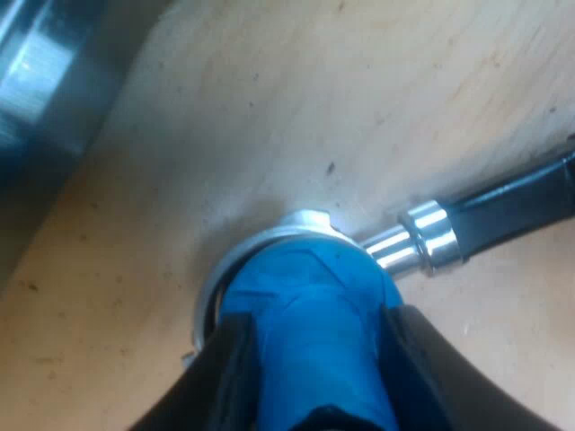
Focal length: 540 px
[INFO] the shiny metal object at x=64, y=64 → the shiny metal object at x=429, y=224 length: 118 mm.
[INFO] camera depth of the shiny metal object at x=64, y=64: 135 mm.
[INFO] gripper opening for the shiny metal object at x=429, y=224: 12 mm.
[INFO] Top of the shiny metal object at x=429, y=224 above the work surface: 23 mm.
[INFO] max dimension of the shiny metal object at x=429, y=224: 22 mm.
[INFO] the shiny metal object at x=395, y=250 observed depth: 183 mm.
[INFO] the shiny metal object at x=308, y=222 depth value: 187 mm.
